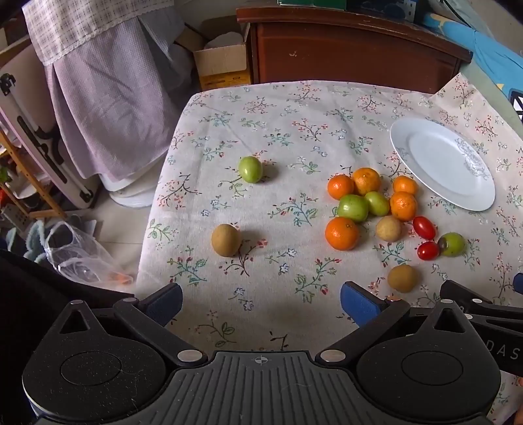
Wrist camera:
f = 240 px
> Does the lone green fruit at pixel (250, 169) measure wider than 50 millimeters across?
no
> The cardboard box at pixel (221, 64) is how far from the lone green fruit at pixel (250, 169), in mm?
395
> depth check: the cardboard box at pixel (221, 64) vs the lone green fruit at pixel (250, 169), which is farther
cardboard box
